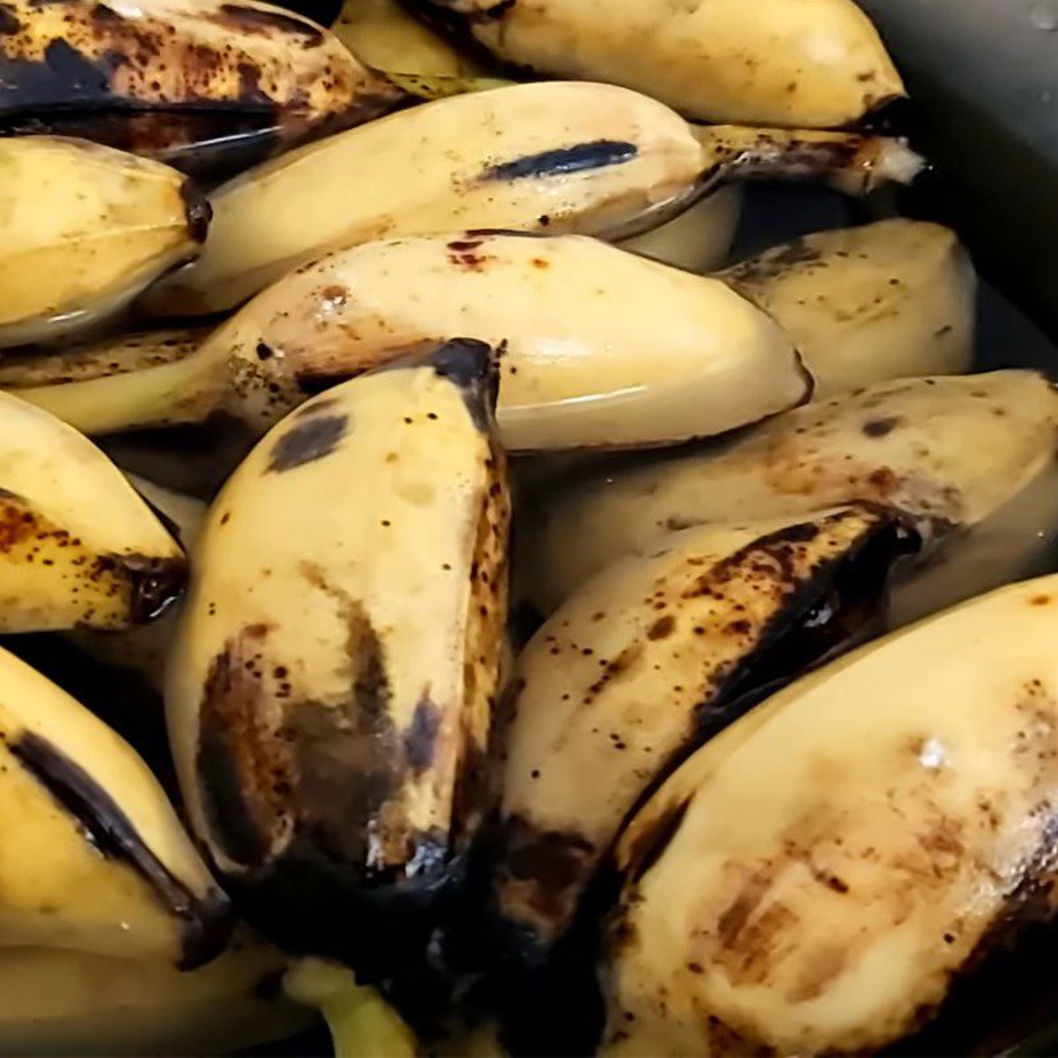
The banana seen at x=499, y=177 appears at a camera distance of 44.8 centimetres.
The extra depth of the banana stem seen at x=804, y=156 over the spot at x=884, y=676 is 11.3 centimetres.
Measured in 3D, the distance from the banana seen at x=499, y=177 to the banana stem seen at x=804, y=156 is 6.8 centimetres.
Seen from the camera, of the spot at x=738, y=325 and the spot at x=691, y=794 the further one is the spot at x=738, y=325.
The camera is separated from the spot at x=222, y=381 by 42.2 centimetres.
